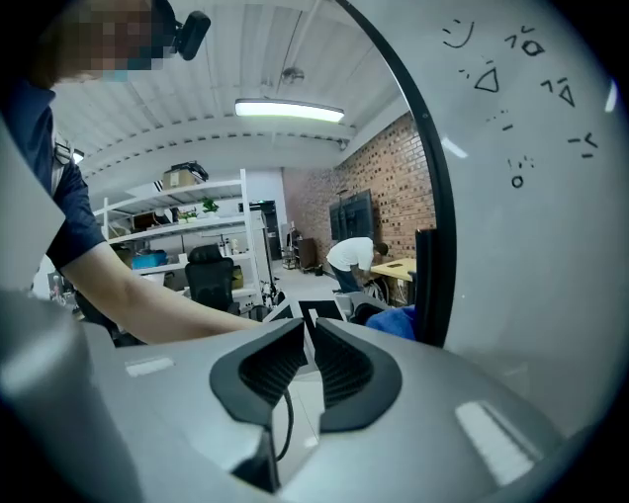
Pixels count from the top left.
Operator: ok so point (x=431, y=201) and point (x=183, y=154), which one is further away from the camera in this shot
[A] point (x=431, y=201)
[B] point (x=183, y=154)
Robot: B
Operator: ok so point (x=199, y=224) and point (x=298, y=144), which one is further away from the camera in this shot
[A] point (x=298, y=144)
[B] point (x=199, y=224)
Robot: A
Operator: ok so point (x=333, y=287) and point (x=218, y=284), which one is further away from the camera in this shot
[A] point (x=333, y=287)
[B] point (x=218, y=284)
Robot: A
Operator: What is the distance between the camera and point (x=366, y=123)?
[A] 1.01 metres
[B] 1.71 metres
Robot: B
Operator: Report the point-to-point distance between point (x=183, y=154) and point (x=218, y=284).
[A] 2.16 metres
[B] 4.66 metres
Robot: A
